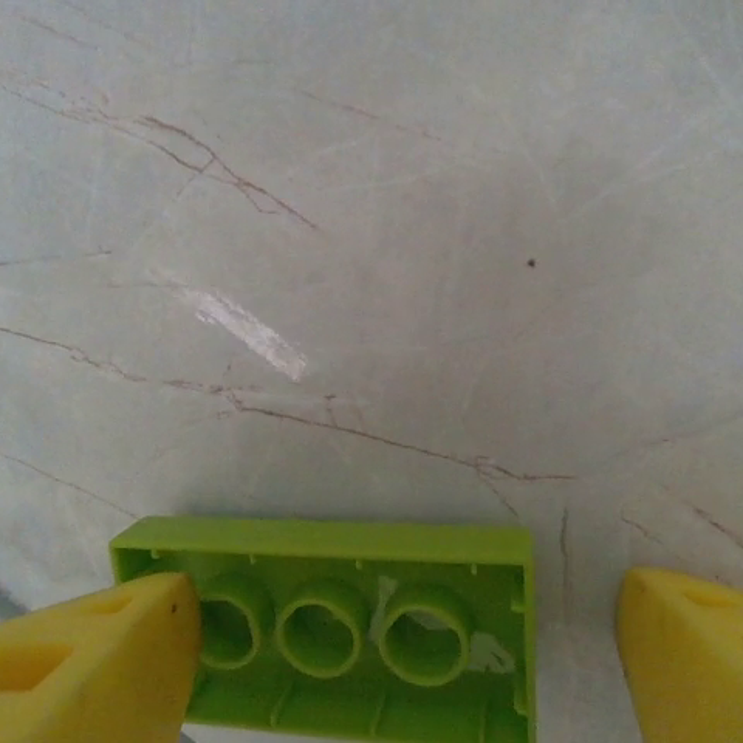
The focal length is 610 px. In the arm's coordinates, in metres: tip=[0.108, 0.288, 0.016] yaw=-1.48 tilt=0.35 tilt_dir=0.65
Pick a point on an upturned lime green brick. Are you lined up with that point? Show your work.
Upturned lime green brick: pixel (372, 619)
Going straight down, the gripper lands at: (404, 602)
Error right in the picture ≈ -0.005 m
Error up in the picture ≈ -0.003 m
Picture right, in the arm's axes = (cos(yaw), sin(yaw)) = (cos(-1.48), sin(-1.48)) = (0.091, -0.996)
Picture up, in the arm's axes = (-sin(yaw), cos(yaw)) = (0.996, 0.091)
Move = error right · picture right + error up · picture up = -0.005 · (0.091, -0.996) + (-0.003) · (0.996, 0.091) = (-0.003, 0.005) m
Goal = tip + move = (0.108, 0.288) + (-0.003, 0.005) = (0.105, 0.293) m
Length of the move = √((-0.003)² + 0.005²) = 0.006 m
Lined up (within 0.02 m)? 0.006 < 0.02, so yes
